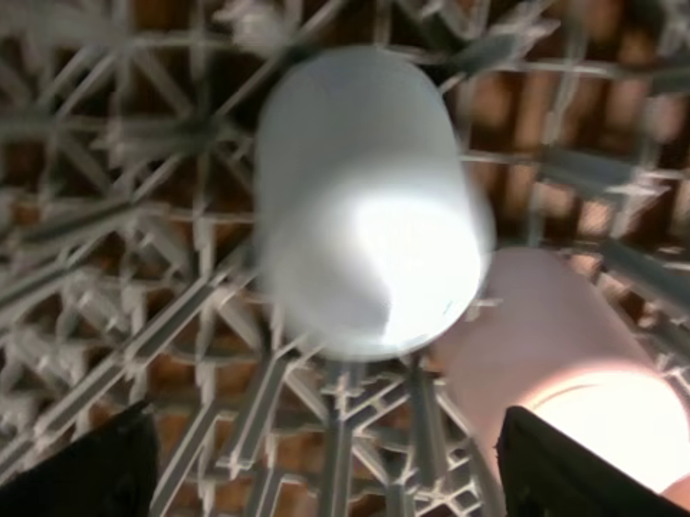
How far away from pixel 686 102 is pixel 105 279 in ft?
0.912

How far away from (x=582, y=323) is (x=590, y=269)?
3.09 inches

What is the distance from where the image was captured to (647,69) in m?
0.187

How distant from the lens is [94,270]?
0.233 metres

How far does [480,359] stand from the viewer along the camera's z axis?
0.161 metres

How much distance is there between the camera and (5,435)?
270 mm

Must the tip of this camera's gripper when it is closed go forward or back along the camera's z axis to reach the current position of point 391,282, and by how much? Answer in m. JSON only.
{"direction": "forward", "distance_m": 0.029}

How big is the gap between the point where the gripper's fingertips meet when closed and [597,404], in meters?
0.084

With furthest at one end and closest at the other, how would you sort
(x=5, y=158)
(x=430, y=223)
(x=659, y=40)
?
(x=5, y=158)
(x=659, y=40)
(x=430, y=223)

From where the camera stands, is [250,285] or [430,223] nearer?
[430,223]

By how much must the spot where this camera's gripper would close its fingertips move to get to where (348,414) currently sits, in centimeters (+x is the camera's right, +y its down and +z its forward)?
(0.6, 4.8, 15.3)

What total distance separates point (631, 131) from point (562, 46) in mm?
48

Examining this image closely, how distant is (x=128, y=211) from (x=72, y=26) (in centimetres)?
8.4

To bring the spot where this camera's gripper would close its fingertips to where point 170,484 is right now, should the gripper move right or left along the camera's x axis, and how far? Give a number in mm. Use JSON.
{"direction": "left", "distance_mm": 74}

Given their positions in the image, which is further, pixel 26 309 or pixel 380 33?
pixel 26 309

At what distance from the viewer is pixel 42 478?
0.060 m

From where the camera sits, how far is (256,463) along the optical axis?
0.895 ft

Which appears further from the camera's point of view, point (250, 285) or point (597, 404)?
point (250, 285)

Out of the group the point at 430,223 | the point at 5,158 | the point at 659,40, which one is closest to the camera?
the point at 430,223

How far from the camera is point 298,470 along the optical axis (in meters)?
0.276

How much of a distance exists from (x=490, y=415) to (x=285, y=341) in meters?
0.122

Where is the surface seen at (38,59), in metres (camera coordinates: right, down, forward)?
(-0.140, -0.091, 0.205)

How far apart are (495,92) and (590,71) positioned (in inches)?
1.47

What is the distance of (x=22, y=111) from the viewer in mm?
212

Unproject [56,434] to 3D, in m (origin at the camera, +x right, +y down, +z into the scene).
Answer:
(-0.166, 0.102, 0.260)

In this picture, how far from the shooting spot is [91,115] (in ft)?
0.692

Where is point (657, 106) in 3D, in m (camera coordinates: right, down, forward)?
(0.131, -0.063, 0.199)
